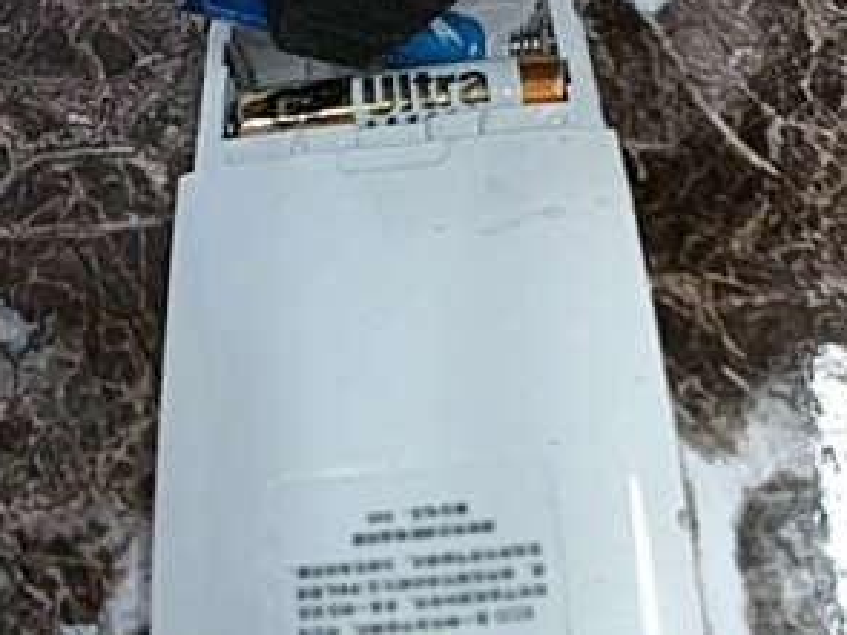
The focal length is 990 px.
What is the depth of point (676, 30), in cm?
14.0
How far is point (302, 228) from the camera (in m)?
0.112
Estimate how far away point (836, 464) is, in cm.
11.3
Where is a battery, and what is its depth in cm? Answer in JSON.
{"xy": [529, 81], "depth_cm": 12.0}
